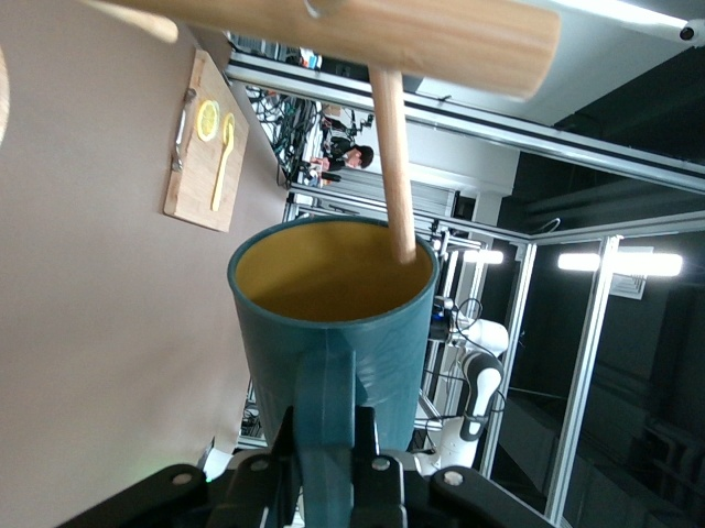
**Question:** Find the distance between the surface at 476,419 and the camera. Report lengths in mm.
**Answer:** 1213mm.

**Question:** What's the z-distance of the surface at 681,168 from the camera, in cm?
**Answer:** 81cm.

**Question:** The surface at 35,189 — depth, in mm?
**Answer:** 342mm.

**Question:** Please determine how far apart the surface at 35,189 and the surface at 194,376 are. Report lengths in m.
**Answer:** 0.70m.

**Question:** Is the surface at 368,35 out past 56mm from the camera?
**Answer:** Yes.

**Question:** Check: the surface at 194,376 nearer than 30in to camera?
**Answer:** No.

